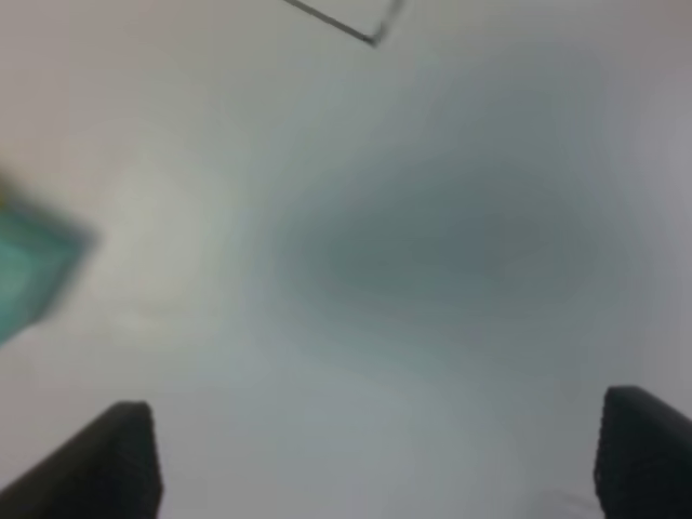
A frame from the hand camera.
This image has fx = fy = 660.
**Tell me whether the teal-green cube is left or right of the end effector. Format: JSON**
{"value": "left"}

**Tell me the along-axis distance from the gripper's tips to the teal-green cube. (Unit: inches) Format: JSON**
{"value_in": 5.2}

